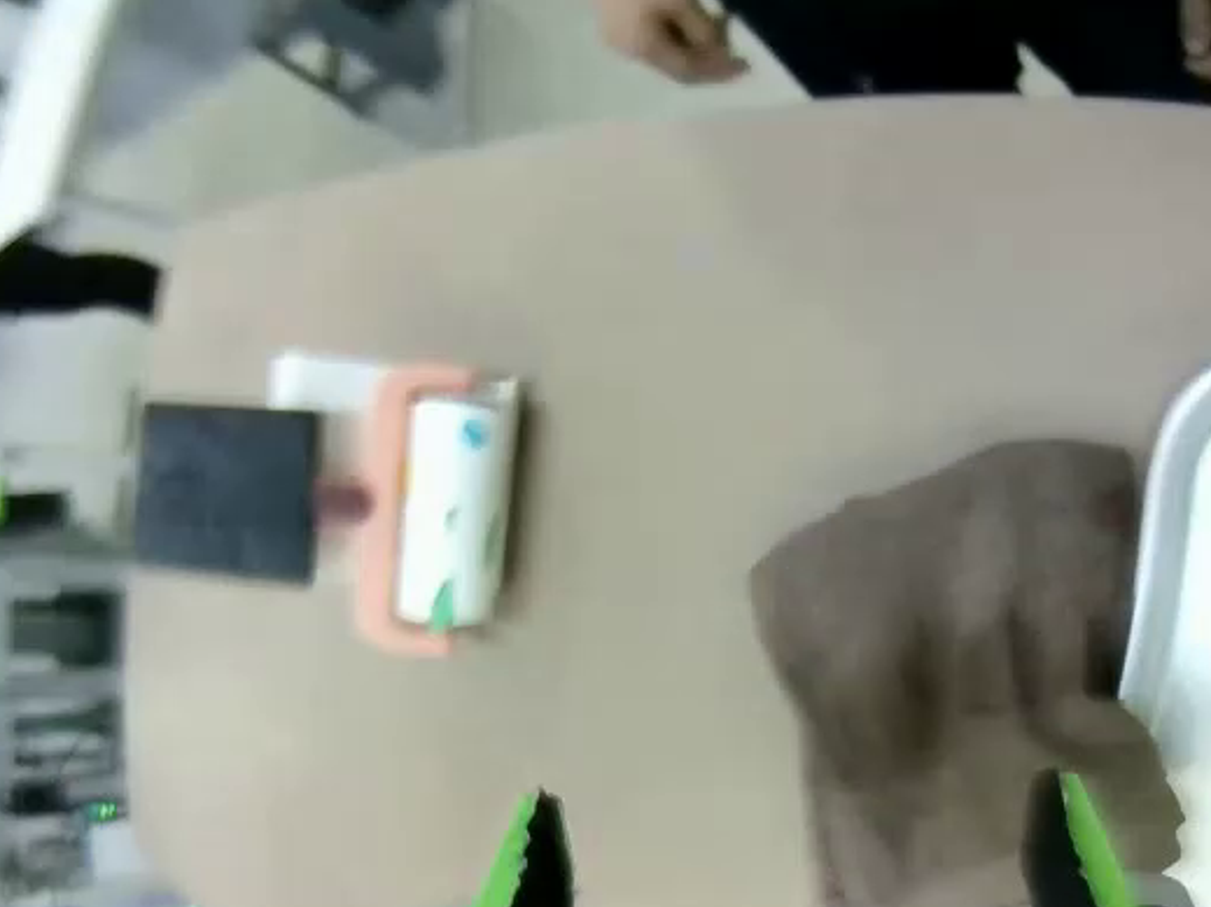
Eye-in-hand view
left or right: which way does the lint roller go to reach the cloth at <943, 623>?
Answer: right
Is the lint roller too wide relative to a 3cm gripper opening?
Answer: yes
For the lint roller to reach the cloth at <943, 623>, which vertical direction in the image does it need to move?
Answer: down
